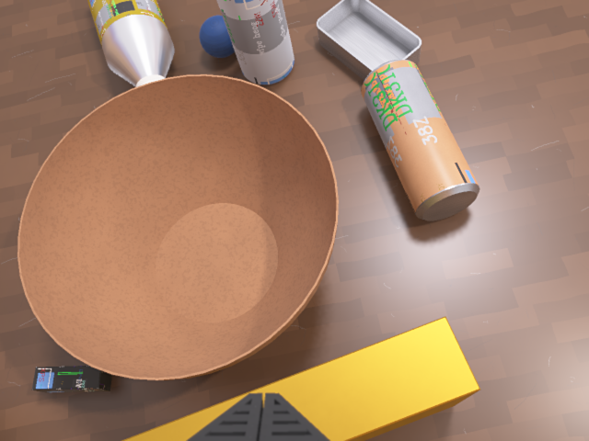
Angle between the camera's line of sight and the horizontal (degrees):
66 degrees
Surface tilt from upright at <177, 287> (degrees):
90 degrees
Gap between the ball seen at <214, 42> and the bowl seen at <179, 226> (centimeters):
11.6 centimetres
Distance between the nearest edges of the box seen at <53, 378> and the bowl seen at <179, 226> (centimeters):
4.2 centimetres
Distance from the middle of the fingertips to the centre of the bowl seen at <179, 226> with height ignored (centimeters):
17.1 centimetres
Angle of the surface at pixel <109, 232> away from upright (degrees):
34 degrees
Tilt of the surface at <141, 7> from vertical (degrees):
54 degrees
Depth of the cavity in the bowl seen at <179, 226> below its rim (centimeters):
10.7 centimetres
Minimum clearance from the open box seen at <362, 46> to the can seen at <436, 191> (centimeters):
0.6 centimetres
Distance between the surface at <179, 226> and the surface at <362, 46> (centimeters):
24.7 centimetres
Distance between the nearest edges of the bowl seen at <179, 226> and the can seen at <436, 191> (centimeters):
7.6 centimetres
